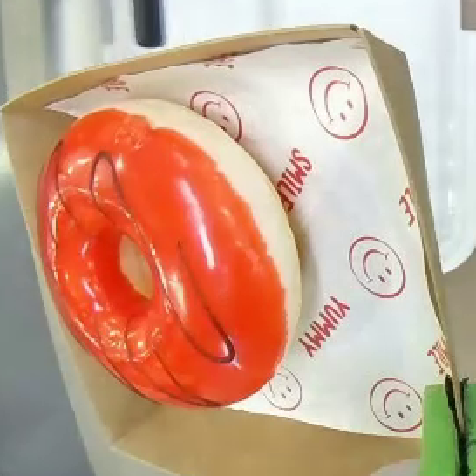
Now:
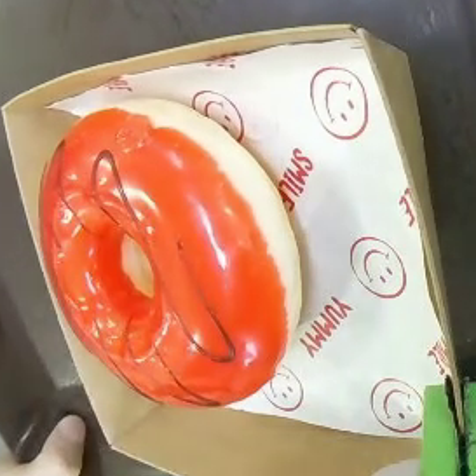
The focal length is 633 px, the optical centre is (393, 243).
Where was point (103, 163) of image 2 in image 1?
moved
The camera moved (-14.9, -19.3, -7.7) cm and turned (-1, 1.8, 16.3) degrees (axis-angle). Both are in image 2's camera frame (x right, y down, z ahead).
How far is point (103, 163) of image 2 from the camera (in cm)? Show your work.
In image 1: it moved, so can't triangulate
Depth by eye ≈ 17.2 cm
